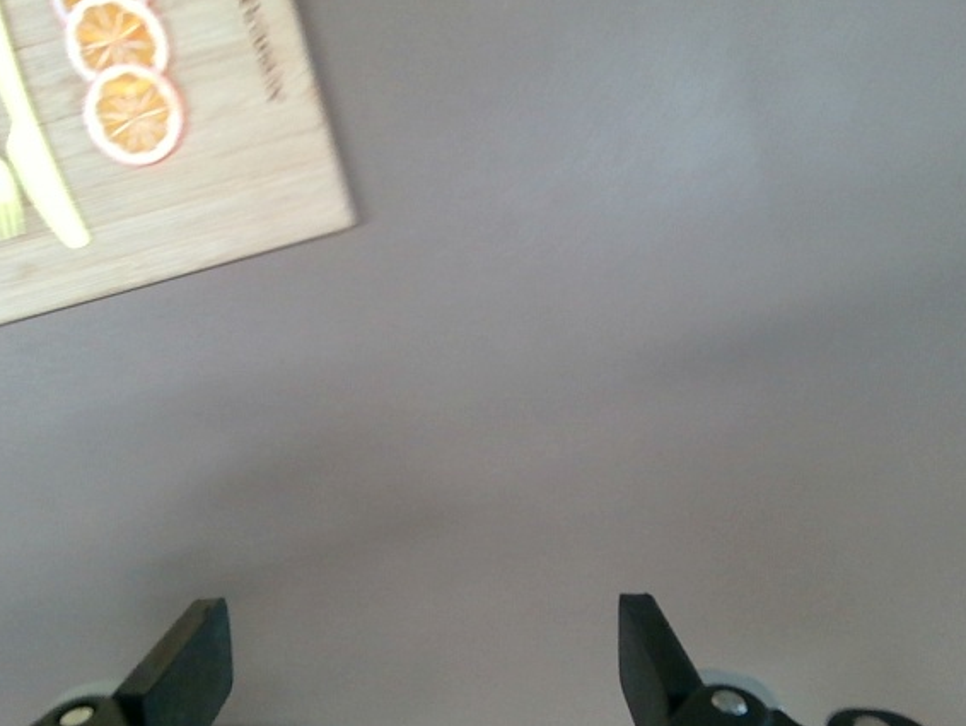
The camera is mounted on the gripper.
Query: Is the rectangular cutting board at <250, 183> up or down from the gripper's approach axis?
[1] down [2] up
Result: [2]
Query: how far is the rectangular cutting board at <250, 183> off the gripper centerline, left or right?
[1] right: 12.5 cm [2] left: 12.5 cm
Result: [2]
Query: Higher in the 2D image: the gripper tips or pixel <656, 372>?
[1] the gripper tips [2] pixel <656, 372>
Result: [2]
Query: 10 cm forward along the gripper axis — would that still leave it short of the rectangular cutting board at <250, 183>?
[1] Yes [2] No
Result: [1]
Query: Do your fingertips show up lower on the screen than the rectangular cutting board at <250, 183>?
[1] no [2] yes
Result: [2]
